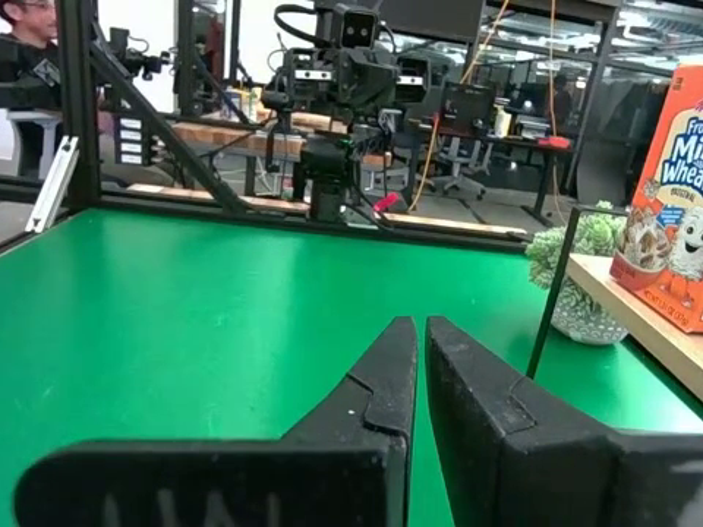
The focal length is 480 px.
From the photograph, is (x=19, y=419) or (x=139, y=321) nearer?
(x=19, y=419)

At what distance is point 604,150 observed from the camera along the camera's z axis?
4.554 m

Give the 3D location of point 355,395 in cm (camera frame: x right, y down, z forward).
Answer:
(0.1, 1.9, 7.0)

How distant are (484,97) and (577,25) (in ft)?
3.593

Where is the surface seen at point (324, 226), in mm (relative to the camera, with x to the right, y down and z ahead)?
(-49, -69, 893)

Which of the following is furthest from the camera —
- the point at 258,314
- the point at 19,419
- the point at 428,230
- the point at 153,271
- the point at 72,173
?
the point at 428,230

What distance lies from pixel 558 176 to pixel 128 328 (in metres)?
4.870

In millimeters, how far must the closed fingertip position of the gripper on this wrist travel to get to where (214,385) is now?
373

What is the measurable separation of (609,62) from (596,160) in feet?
2.992

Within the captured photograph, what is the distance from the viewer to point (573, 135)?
14.828 ft

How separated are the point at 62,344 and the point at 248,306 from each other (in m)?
0.194

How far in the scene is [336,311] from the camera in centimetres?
61.1

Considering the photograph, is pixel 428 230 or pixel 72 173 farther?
pixel 428 230

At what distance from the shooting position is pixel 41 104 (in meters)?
1.056

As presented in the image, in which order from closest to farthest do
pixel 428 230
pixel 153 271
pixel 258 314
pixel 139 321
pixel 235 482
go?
pixel 235 482
pixel 139 321
pixel 258 314
pixel 153 271
pixel 428 230

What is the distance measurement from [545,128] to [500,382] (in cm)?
500.1

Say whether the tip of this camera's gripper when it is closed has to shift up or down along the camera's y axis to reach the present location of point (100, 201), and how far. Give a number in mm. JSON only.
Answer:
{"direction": "up", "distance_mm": 126}

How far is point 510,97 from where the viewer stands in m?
4.432

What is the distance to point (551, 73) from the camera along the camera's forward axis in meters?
4.333

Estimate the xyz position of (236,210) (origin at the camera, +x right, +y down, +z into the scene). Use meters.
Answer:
(-0.217, -0.102, 0.928)

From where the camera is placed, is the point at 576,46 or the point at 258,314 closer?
the point at 258,314

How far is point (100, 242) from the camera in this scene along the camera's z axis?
723 mm

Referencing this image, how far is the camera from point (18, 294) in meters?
0.551

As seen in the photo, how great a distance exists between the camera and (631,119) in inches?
175.42

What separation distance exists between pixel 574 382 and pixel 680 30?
517.4cm

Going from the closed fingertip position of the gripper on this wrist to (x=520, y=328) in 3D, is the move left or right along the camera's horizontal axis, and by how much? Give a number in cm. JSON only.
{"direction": "right", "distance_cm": 20.6}

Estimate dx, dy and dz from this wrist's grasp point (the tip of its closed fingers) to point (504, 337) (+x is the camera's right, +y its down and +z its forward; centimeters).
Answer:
(17.5, 7.5, 48.3)
